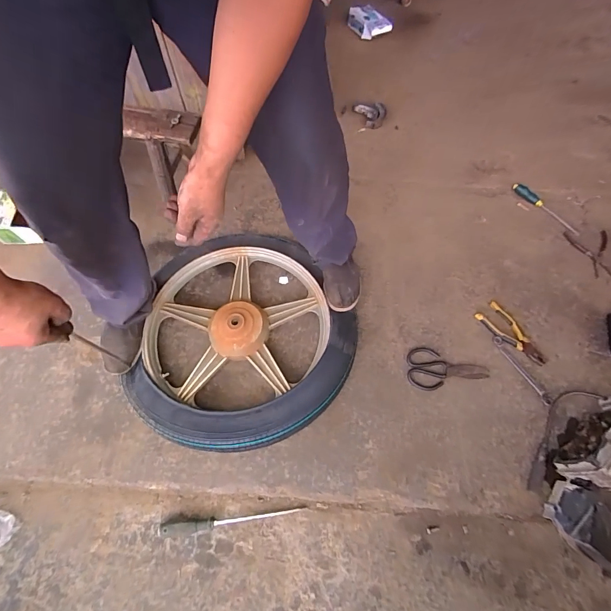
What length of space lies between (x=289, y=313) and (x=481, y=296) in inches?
21.35

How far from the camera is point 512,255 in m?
1.004

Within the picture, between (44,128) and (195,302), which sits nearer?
(44,128)

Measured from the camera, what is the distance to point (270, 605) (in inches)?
27.46

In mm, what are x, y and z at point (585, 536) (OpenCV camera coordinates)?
(552, 454, 675)

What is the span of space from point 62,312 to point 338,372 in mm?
543

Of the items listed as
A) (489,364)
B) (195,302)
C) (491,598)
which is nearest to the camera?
(491,598)

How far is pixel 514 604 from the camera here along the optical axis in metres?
0.700

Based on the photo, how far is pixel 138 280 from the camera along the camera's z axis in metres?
0.730

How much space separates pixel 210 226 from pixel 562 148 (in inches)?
59.00

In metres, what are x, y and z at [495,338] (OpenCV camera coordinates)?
(0.506, 0.086, 0.898)

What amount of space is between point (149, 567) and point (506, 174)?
1.494 m

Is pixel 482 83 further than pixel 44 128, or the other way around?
pixel 482 83

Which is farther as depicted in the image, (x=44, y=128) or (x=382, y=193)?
(x=382, y=193)

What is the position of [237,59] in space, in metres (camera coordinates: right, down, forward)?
(-0.077, -0.281, 0.377)

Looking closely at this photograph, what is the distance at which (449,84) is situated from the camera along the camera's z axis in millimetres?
1542

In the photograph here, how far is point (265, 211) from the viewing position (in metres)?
1.085

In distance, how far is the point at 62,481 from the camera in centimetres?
78.5

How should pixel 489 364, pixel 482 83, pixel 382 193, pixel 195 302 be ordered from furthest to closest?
pixel 482 83
pixel 382 193
pixel 195 302
pixel 489 364

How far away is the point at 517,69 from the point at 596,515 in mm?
1835

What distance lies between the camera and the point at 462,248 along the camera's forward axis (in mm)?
1047

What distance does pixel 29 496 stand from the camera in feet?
2.565

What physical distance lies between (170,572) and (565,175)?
5.506 feet
